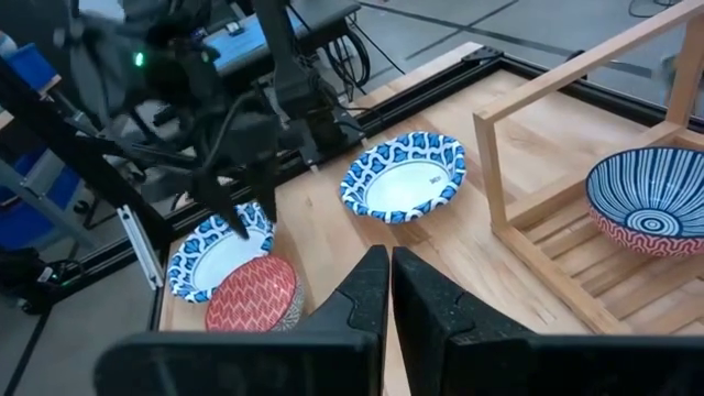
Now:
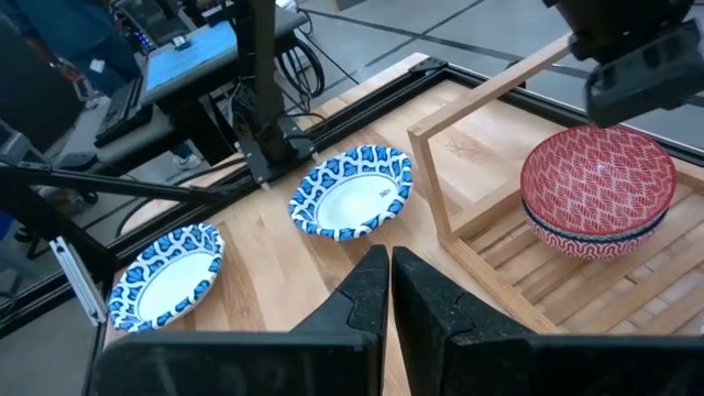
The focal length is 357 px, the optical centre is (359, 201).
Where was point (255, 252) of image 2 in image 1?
[304, 231]
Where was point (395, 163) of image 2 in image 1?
[447, 150]
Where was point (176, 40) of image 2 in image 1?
[230, 26]
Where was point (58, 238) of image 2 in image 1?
[125, 206]
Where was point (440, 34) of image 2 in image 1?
[487, 27]
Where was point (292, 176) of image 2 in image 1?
[341, 160]
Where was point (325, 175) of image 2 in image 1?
[375, 160]
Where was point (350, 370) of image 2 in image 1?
on the gripper
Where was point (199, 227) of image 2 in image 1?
[253, 205]
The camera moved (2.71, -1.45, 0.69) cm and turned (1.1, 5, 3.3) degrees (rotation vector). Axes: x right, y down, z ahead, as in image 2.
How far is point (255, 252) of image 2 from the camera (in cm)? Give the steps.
Match in image 1: (304, 231)
Lens distortion: small
Corrected for the turn = (304, 231) rotated by (-1.1, -5, -3.3) degrees = (274, 243)
Shift in x = 274 - 255 = 19 px
Pixels from centre = 274 - 359 = -85 px
Depth = (focal length * move right - pixels from centre * move ahead) / shift = (357 * 2.71 - (-85) * 0.69) / 19 = (967.47 - (-58.65)) / 19 = 1026.12 / 19 = 54.0 cm
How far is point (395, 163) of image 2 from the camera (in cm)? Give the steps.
Match in image 1: (447, 150)
Lens distortion: small
Corrected for the turn = (447, 150) rotated by (-1.1, -5, -3.3) degrees = (412, 154)
Shift in x = 412 - 395 = 17 px
Pixels from centre = 412 - 359 = 53 px
Depth = (focal length * move right - pixels from centre * move ahead) / shift = (357 * 2.71 - 53 * 0.69) / 17 = (967.47 - 36.57) / 17 = 930.9 / 17 = 54.8 cm
